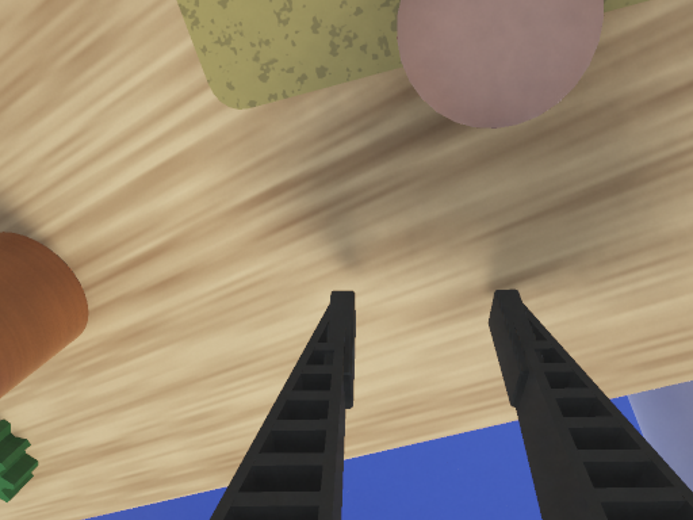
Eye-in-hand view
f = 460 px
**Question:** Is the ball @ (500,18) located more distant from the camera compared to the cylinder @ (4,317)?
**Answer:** no

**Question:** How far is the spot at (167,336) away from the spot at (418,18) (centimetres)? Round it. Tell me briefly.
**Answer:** Roughly 16 cm in a straight line.

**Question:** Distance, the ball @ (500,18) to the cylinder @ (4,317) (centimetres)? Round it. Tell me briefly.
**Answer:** approx 18 cm

